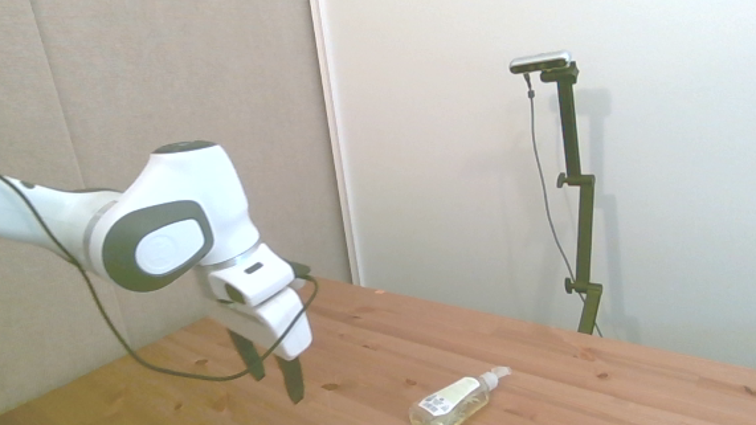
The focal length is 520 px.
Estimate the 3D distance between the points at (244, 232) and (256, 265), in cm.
4.0
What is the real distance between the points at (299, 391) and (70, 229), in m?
0.330
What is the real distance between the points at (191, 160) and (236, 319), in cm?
21.9
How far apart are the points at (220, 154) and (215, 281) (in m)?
0.143
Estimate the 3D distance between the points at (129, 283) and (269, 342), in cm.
17.5
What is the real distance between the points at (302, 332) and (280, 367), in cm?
7.9
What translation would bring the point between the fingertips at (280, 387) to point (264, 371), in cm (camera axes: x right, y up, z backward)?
-2.7, 1.3, -2.8
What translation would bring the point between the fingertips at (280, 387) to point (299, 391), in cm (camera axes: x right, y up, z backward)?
3.2, 0.7, 3.8
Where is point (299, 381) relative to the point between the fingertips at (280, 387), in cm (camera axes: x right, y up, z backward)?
3.3, 2.1, 4.3
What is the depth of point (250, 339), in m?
0.715
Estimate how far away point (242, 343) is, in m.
0.707
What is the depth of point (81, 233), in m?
0.534
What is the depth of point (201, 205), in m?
0.545
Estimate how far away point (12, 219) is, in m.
0.521
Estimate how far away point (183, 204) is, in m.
0.531
